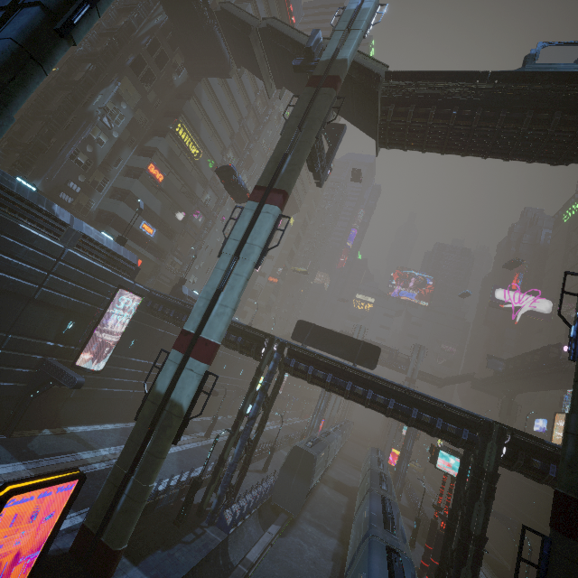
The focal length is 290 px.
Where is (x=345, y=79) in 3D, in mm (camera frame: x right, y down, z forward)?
(4221, -15633, 21609)

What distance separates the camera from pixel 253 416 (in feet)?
63.4

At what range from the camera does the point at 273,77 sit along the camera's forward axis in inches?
1151

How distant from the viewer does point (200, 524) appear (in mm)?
17516

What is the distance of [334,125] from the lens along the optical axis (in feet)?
83.4

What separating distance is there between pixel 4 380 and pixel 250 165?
4892cm

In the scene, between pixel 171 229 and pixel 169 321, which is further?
pixel 171 229

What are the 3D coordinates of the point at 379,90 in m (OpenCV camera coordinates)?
(5.98, -13.06, 19.05)

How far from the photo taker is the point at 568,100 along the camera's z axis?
15.8 metres

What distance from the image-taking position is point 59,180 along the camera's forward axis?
2659cm

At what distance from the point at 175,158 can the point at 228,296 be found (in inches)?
1132

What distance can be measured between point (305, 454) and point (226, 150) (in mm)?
44891

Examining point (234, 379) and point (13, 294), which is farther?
point (234, 379)

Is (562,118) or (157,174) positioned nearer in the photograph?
(562,118)

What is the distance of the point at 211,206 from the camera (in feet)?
158

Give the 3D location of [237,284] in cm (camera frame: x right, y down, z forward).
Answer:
(-261, -25, 1476)

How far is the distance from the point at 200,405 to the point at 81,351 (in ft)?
70.0

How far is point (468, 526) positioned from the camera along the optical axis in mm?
14664

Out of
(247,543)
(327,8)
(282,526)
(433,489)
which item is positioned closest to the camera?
(247,543)

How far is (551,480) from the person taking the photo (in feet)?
48.2

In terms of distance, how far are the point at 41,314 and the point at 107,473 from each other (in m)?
11.0

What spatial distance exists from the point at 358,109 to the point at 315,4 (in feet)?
266

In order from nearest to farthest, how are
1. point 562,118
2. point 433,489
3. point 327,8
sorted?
point 562,118 < point 433,489 < point 327,8
